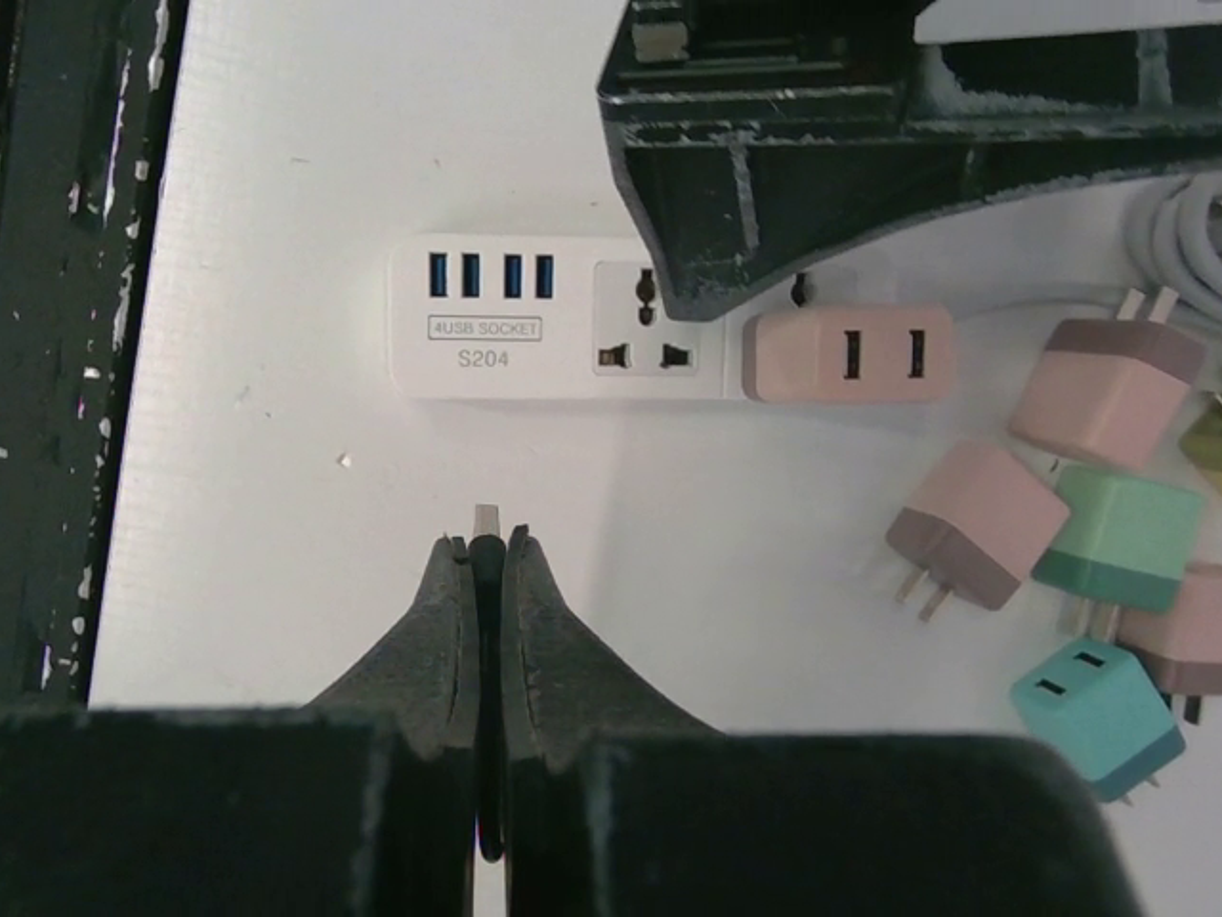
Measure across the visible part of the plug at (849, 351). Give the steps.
Actual size ~ 2.4 cm
Opposite edges: (849, 306), (849, 402)
Apparent size = 402 - 306 = 96 px
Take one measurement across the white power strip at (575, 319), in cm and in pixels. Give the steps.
Actual size ~ 4.7 cm
Opposite edges: (575, 397), (576, 236)
Apparent size = sqrt((576 - 575)**2 + (397 - 236)**2) = 161 px
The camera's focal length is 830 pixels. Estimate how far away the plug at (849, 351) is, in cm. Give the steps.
Distance = focal length * actual size / apparent size = 830 * 2.4 / 96 = 20.8 cm
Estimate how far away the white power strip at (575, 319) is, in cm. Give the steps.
Distance = focal length * actual size / apparent size = 830 * 4.7 / 161 = 24.2 cm
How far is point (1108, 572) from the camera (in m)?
0.286
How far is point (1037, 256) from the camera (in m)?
0.293
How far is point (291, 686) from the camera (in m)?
0.283
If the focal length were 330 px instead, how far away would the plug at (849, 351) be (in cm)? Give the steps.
Distance = focal length * actual size / apparent size = 330 * 2.4 / 96 = 8.2 cm
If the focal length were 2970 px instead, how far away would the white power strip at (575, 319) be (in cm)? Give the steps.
Distance = focal length * actual size / apparent size = 2970 * 4.7 / 161 = 86.7 cm
